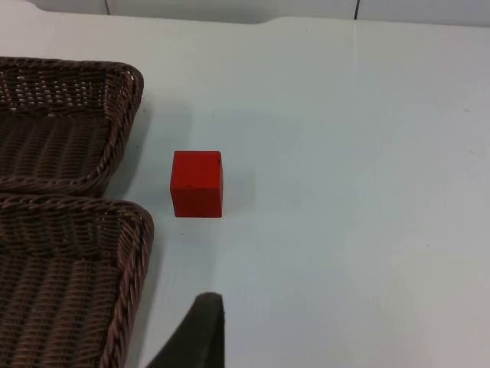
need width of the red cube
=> Approximately 49 mm
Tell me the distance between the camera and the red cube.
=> Approximately 448 mm
